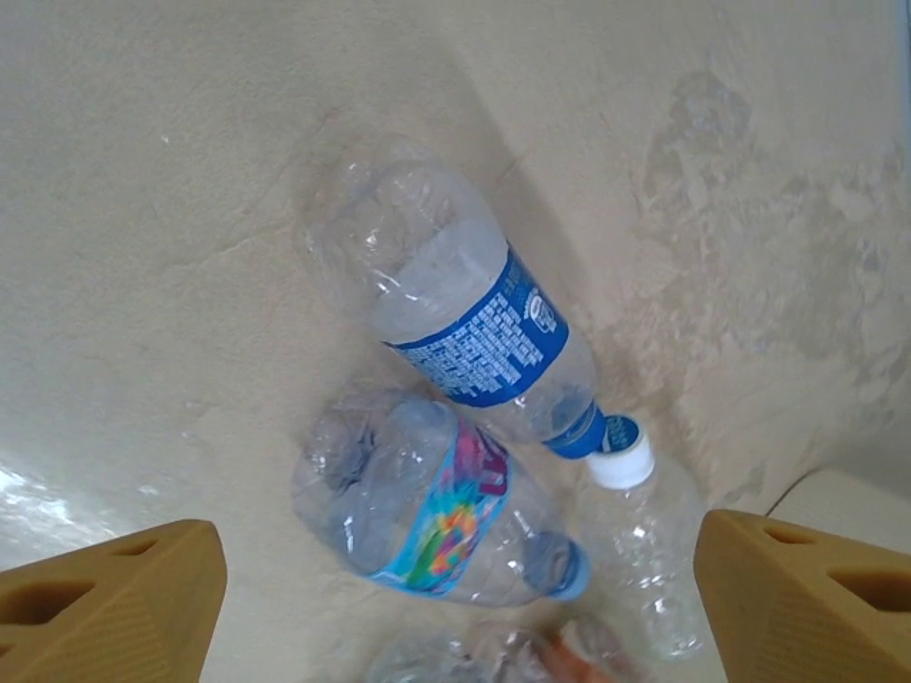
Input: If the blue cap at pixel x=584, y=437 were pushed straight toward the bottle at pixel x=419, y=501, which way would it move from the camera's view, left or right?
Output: Left
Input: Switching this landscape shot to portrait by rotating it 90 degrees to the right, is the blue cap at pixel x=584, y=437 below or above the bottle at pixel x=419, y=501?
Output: Below
